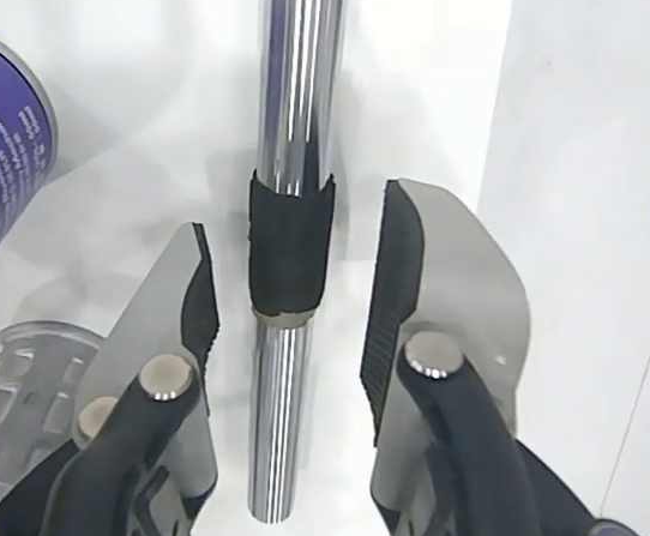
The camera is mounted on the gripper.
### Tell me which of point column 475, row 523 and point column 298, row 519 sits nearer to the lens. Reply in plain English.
Point column 475, row 523 is nearer the lens.

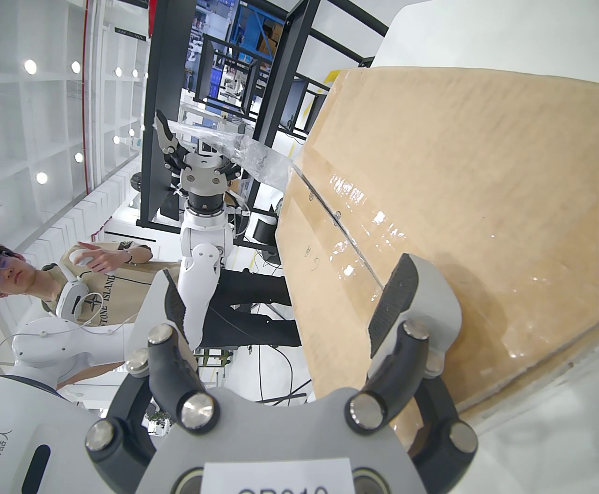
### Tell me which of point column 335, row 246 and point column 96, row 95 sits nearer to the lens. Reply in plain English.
Point column 335, row 246 is nearer the lens.

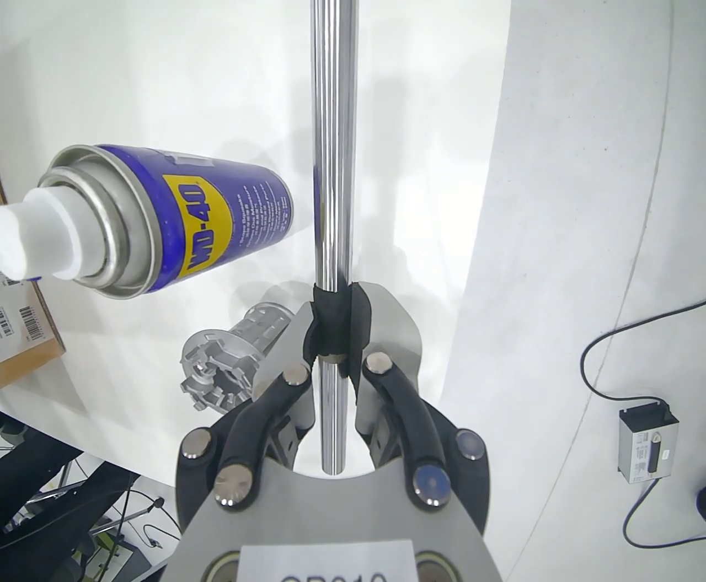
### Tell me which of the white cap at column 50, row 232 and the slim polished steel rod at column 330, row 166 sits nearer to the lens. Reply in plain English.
The white cap is nearer the lens.

